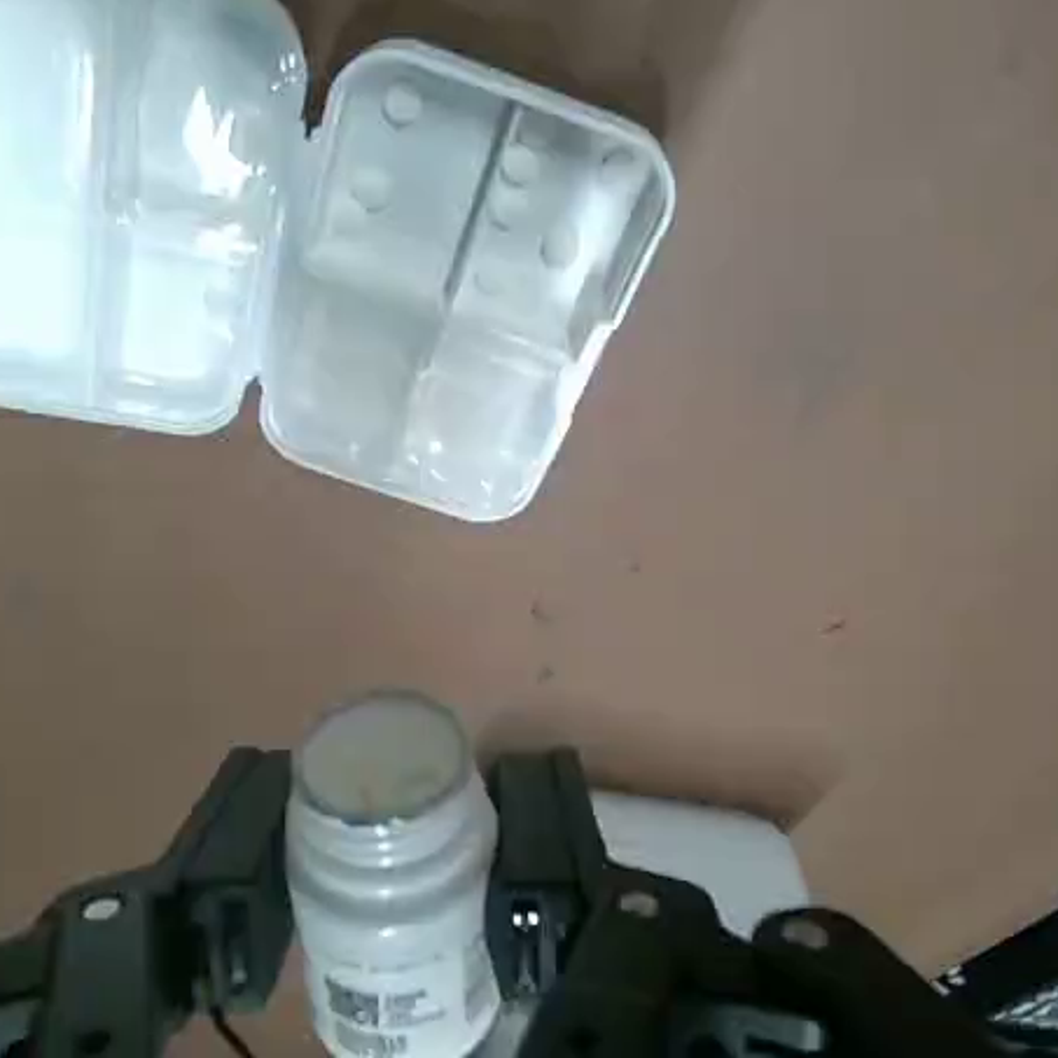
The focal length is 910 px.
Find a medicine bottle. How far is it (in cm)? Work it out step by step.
Location: (386, 930)
Edge pixels: (288, 876), (489, 873)
Size in pixels = √((489 − 288)² + (876 − 873)²) = 201 px
Actual size ≈ 2.6 cm
Depth = focal length × actual size ÷ size in pixels = 910 × 2.6 ÷ 201 = 11.8 cm
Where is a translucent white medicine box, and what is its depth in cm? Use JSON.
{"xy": [267, 262], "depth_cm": 20.6}
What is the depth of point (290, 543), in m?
0.288
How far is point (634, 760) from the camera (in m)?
0.371
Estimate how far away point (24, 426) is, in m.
0.258
